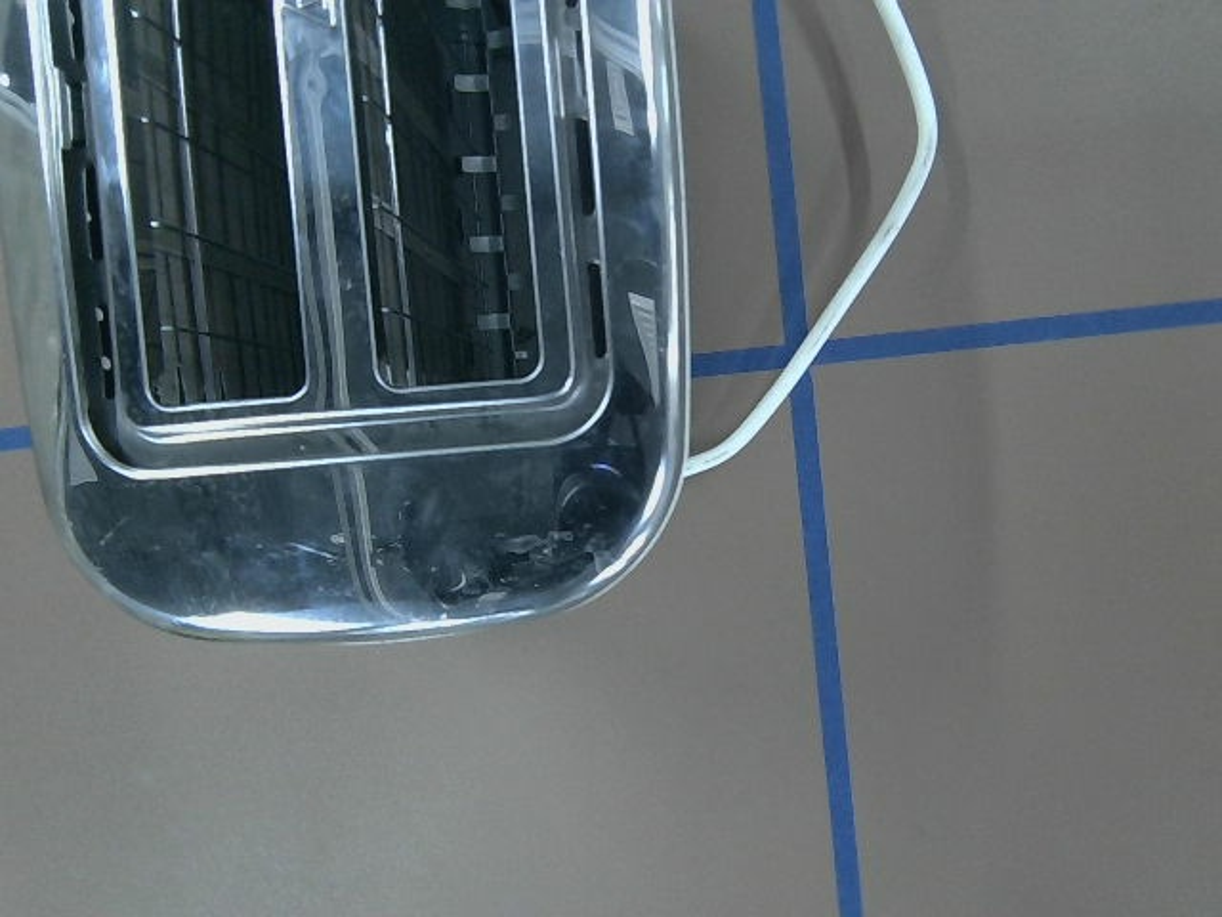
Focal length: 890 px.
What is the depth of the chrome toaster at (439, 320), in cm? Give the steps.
True span ~ 15.0 cm
Endpoints: (18, 320), (684, 320)
Apparent span = 684 - 18 = 666 px
Distance from the camera = focal length * true span / apparent span = 890 * 15.0 / 666 = 20.0 cm
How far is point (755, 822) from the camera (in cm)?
38.1
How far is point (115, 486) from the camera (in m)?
0.199
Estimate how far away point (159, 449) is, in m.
0.199
